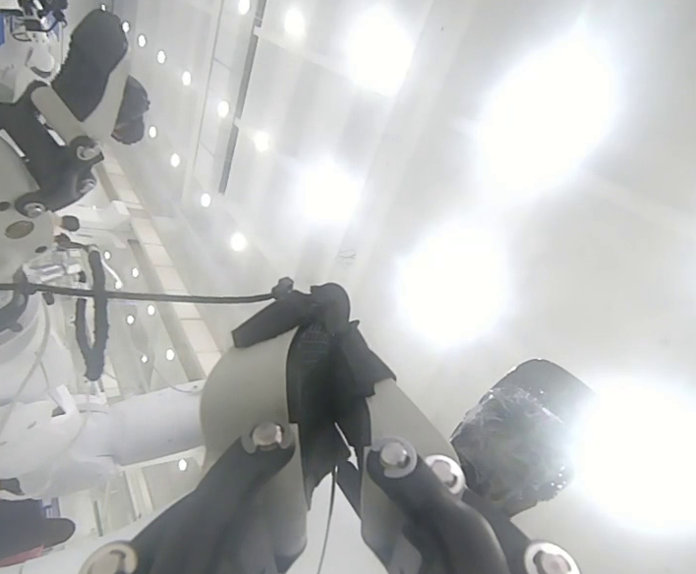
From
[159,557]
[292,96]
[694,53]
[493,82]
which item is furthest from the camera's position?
[292,96]

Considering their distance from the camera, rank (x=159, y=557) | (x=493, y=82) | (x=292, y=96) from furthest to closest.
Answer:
1. (x=292, y=96)
2. (x=493, y=82)
3. (x=159, y=557)

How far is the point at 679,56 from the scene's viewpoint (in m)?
3.578

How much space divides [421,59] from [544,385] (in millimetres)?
4713

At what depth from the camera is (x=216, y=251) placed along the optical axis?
6.230 metres

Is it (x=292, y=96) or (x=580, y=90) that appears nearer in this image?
(x=580, y=90)

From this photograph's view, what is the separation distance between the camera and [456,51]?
4500mm

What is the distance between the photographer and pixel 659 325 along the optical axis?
355.0cm

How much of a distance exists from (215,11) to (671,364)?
21.296ft

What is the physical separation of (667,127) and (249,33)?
4.704 m

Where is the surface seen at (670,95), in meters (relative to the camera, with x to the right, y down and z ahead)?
(2.438, -1.393, 3.592)

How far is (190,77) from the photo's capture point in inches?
252.71

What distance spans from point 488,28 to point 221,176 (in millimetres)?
3635

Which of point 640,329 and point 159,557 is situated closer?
point 159,557

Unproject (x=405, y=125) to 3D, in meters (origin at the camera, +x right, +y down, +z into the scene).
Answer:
(0.580, -1.586, 4.754)

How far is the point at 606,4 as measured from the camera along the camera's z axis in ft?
12.676

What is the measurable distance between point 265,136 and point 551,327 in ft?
13.299

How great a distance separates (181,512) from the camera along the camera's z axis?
0.238 ft

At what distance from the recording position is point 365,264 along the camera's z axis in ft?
16.342

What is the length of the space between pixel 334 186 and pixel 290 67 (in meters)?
1.550

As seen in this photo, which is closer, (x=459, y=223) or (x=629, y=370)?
(x=629, y=370)

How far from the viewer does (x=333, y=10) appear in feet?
17.050

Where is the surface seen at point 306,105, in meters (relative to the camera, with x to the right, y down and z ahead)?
(-0.492, -2.020, 5.387)
